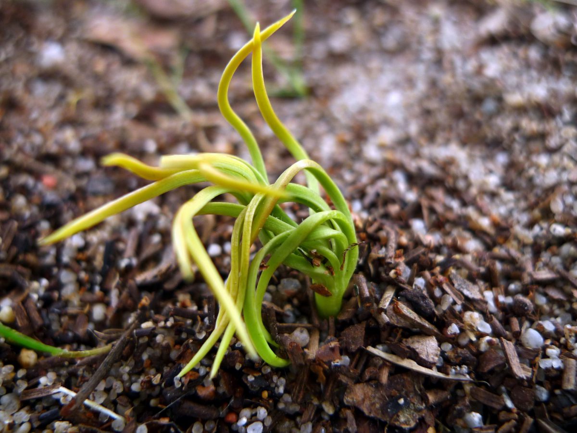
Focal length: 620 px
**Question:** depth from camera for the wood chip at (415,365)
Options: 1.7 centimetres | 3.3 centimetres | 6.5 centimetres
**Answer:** 6.5 centimetres

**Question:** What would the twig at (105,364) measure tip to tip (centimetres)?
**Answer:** 1.4 centimetres.

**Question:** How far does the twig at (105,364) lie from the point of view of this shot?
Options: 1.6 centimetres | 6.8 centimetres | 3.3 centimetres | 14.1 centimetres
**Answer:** 6.8 centimetres

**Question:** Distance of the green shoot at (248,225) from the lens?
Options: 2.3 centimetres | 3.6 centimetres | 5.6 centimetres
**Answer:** 5.6 centimetres

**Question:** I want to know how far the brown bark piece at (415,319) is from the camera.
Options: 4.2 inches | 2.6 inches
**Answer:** 2.6 inches

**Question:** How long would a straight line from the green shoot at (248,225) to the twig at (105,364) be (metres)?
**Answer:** 0.026 metres.

